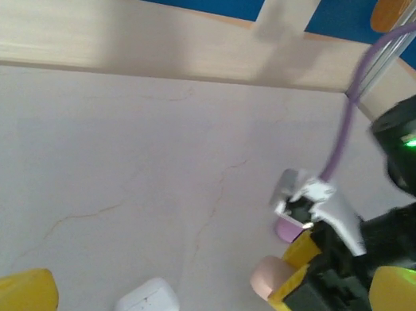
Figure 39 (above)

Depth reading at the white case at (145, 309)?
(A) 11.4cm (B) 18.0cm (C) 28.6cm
(C)
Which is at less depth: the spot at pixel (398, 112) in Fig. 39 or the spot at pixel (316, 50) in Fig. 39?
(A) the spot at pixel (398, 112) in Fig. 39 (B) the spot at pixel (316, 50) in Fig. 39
(A)
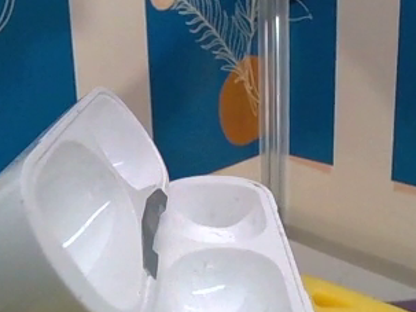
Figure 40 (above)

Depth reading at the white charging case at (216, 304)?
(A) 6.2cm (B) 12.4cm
(A)
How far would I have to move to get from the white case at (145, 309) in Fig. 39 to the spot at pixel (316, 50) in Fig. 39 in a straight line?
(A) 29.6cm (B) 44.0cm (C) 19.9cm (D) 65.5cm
(D)
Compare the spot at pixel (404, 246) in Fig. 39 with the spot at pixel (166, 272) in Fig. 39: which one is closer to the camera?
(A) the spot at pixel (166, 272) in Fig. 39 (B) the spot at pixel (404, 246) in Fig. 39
(B)
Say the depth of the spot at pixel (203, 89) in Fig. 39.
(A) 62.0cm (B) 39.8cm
(A)
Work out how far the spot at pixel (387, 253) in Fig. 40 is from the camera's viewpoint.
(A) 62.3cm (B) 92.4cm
(B)
